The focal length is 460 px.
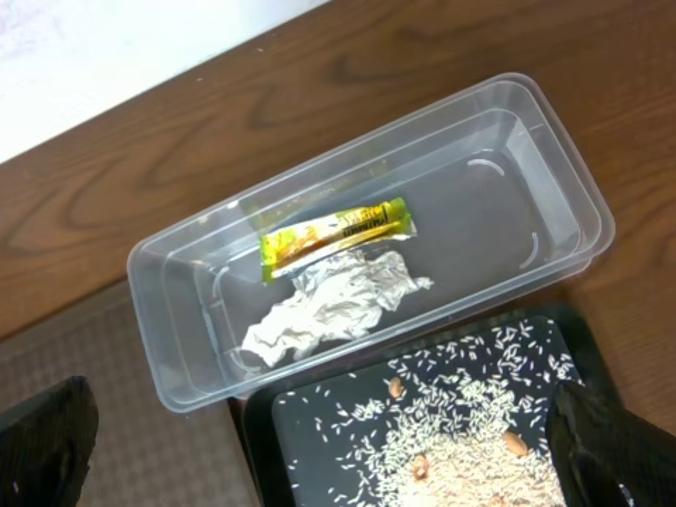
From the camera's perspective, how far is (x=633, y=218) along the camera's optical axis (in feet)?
1.210

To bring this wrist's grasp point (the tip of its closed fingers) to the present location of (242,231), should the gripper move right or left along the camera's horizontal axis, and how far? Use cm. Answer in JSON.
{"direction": "left", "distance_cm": 8.0}

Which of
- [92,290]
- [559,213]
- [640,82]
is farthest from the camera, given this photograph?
[92,290]

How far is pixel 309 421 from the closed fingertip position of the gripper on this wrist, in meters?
0.319

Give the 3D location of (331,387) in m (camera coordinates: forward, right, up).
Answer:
(0.394, -0.006, -0.116)

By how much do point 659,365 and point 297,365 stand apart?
270 millimetres

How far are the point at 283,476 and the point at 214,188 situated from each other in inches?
10.92

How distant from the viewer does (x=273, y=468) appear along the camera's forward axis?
391 mm

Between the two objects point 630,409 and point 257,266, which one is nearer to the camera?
point 630,409

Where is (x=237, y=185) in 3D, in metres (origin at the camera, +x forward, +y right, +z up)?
(0.451, -0.101, 0.068)

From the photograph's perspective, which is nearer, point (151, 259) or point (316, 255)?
point (151, 259)

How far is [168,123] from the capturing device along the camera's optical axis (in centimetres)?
48.4

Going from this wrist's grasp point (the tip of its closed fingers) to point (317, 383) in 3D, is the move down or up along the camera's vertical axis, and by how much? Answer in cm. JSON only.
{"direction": "down", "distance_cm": 7.9}

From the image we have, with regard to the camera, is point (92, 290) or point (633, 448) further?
point (92, 290)

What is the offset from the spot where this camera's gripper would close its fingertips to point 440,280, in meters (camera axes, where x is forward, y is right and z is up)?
(0.288, 0.089, 0.012)

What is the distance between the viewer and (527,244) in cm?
37.3

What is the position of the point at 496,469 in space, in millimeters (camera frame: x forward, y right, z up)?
(354, 121, -165)

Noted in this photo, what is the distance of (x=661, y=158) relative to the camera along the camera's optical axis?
37.2 centimetres

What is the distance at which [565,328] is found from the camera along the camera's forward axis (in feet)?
1.189

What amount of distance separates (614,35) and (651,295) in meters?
0.222

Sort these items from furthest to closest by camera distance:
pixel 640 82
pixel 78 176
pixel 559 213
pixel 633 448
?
1. pixel 78 176
2. pixel 640 82
3. pixel 559 213
4. pixel 633 448

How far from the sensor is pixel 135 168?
48.3 cm

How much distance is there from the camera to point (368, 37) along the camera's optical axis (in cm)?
44.8

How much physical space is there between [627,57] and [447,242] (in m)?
0.218

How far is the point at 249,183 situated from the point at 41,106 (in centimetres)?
24.6

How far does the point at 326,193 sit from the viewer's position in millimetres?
406

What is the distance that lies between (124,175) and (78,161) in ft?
0.227
